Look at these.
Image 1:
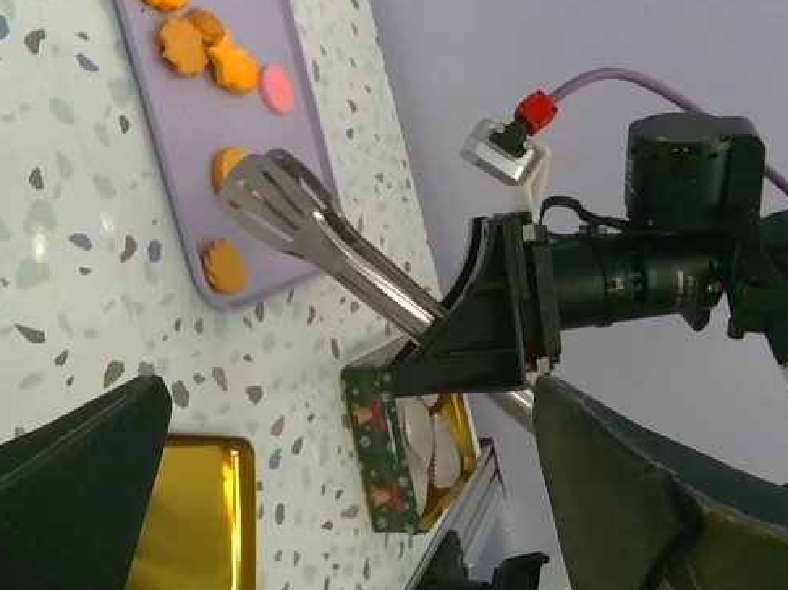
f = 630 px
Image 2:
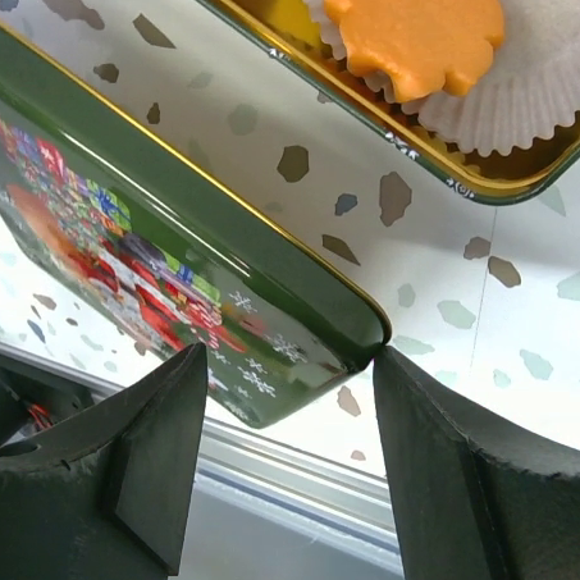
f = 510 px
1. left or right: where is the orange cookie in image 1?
left
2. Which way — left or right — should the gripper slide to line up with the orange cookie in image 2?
right
